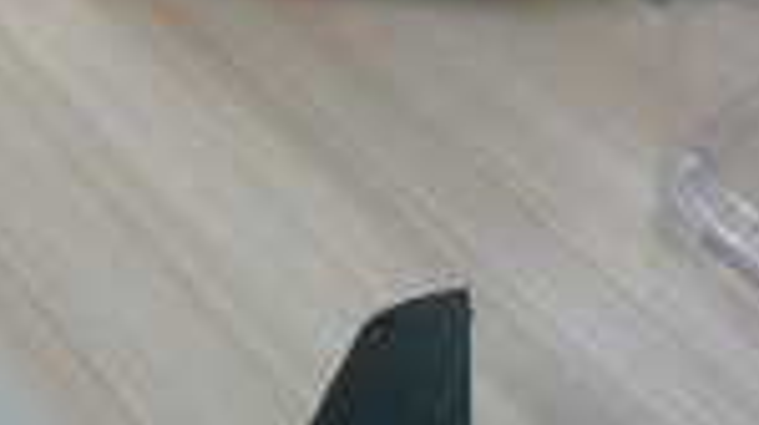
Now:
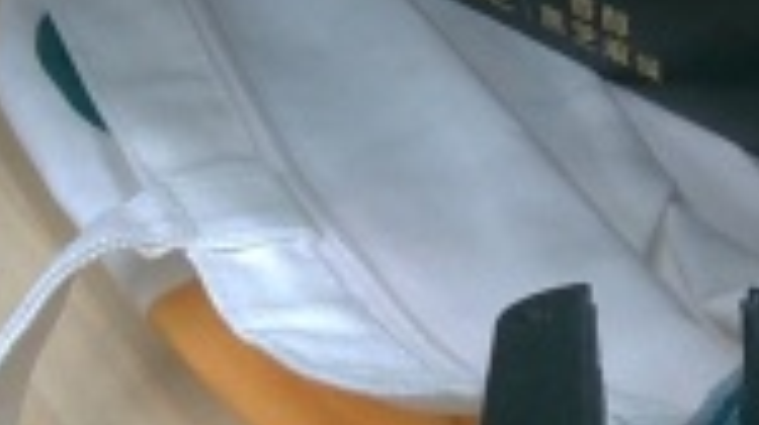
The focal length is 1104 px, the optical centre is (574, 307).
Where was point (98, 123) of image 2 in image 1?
out of view
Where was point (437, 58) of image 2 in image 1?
out of view
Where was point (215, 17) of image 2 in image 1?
out of view
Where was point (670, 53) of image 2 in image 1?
out of view
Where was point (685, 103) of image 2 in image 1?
out of view
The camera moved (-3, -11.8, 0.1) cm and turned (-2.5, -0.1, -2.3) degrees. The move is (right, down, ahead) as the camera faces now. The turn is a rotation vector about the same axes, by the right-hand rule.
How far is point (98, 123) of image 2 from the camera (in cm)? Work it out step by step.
In image 1: out of view, so can't triangulate
Depth by eye ≈ 23.7 cm
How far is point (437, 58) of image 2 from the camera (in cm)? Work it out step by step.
In image 1: out of view, so can't triangulate
Depth by eye ≈ 23.6 cm
